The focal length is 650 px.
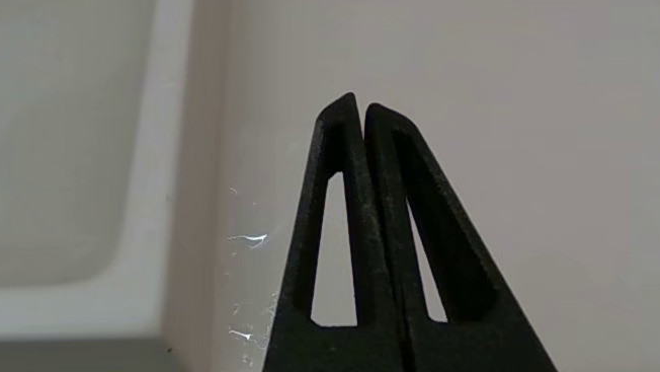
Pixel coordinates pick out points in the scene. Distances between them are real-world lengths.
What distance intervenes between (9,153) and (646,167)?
293mm

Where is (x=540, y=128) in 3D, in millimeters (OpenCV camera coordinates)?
(90, -25, 281)

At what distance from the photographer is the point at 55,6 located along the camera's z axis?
0.362 m

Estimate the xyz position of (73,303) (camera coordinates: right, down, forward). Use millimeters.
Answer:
(-68, 31, 174)

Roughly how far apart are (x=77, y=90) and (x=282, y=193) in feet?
0.444

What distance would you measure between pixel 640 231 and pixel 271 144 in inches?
5.98

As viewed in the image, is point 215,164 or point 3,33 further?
point 3,33

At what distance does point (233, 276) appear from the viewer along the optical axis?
9.70 inches

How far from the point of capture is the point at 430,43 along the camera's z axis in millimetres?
303

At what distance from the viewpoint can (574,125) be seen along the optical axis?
0.925 feet

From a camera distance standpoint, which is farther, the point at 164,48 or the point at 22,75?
the point at 22,75

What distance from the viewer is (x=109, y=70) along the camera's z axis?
0.320 m

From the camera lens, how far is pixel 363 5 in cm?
31.5

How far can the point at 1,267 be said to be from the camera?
11.13 inches

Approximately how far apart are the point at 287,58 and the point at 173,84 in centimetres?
8.8

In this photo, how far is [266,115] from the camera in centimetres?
28.4

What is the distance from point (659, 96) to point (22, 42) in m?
0.328

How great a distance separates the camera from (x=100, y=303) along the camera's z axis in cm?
17.5

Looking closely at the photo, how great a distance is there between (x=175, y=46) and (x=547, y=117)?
0.526ft

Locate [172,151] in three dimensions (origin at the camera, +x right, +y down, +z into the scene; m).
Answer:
(-0.050, -0.011, 0.207)
